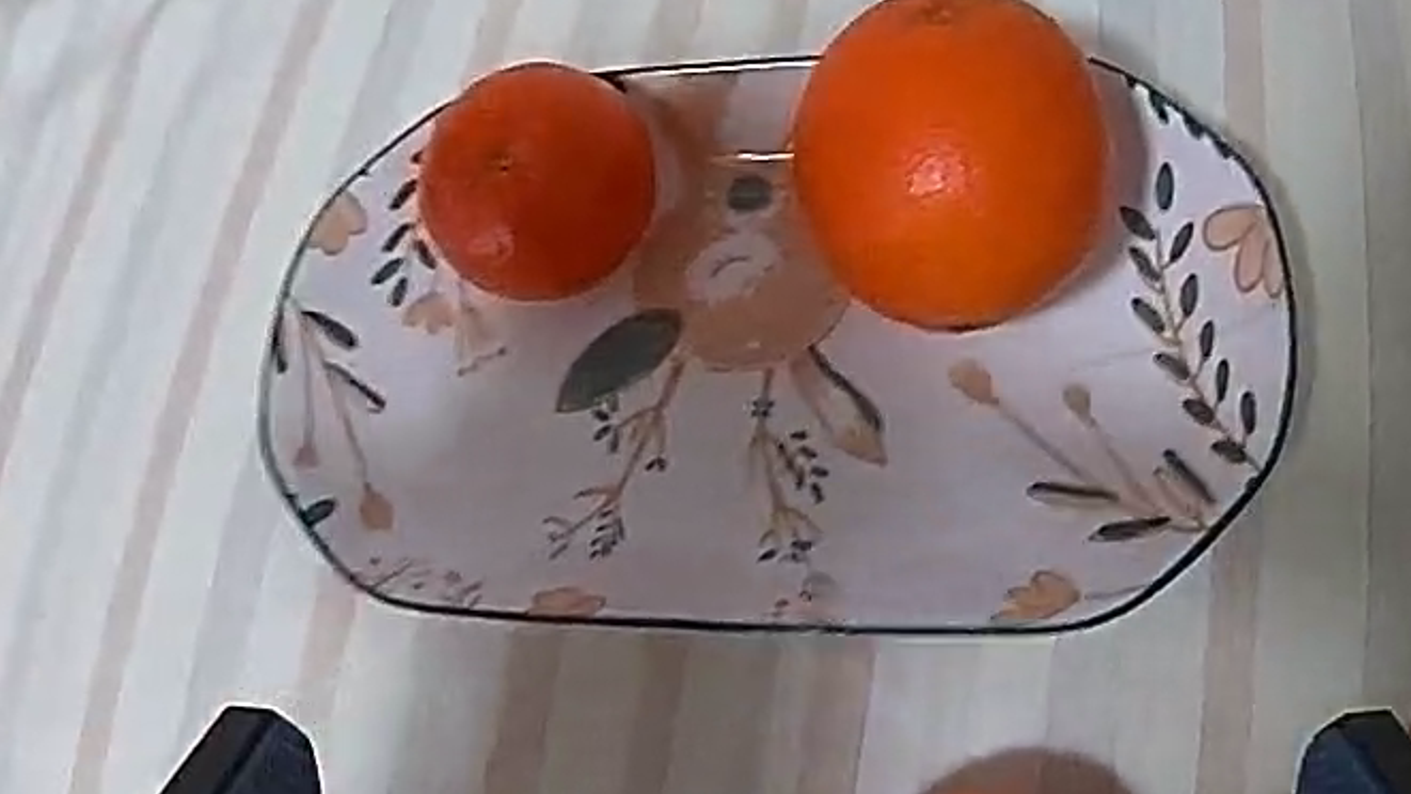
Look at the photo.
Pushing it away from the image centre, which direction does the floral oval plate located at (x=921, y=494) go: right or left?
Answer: right
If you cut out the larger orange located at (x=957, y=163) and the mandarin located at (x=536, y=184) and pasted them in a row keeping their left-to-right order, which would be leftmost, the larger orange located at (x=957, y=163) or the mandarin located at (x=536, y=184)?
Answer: the mandarin
